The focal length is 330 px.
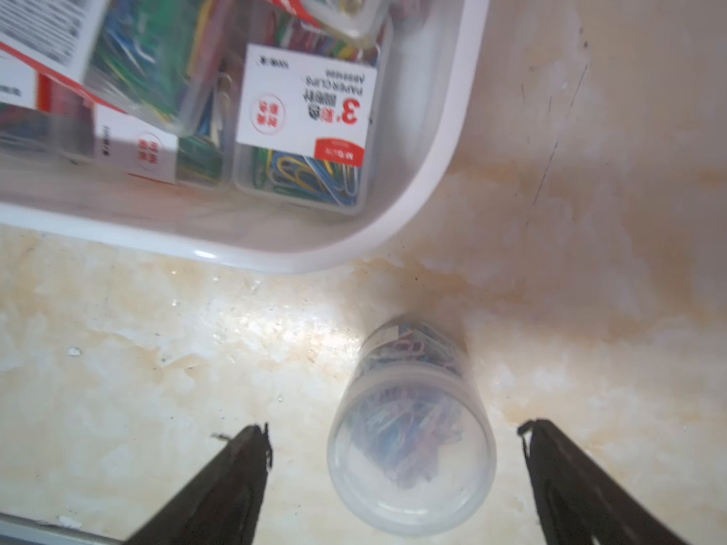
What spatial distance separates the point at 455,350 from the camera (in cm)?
15.1

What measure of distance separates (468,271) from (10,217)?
0.162 meters

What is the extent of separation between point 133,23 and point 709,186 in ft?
0.758

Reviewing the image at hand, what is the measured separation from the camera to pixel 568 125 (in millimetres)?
135

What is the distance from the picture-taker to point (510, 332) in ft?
0.511

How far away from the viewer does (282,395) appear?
17.8 cm

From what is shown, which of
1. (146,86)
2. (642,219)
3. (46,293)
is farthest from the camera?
(46,293)

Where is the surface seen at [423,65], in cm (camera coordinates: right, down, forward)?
(2.7, -8.5, 14.0)

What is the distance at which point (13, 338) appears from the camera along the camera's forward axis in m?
0.194

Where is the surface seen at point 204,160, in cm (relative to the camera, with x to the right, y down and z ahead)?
(-6.3, -4.2, 13.8)

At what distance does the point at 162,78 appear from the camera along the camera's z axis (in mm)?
113

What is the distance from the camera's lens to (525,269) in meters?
0.149

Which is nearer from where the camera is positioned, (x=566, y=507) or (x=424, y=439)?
(x=566, y=507)

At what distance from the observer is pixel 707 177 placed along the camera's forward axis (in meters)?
0.131

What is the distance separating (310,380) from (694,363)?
0.193 m

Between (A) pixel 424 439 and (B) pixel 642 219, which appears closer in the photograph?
(A) pixel 424 439

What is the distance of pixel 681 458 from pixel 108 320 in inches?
12.07

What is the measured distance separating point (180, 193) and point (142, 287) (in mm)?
68

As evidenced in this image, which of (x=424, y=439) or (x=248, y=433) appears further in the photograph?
(x=424, y=439)

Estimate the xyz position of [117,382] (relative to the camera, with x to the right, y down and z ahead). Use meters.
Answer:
(-0.131, 0.055, 0.190)

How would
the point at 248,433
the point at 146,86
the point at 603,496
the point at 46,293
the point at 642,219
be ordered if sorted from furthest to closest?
the point at 46,293 > the point at 642,219 > the point at 146,86 > the point at 248,433 > the point at 603,496

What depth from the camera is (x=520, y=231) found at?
0.146 metres

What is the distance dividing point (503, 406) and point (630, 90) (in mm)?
149
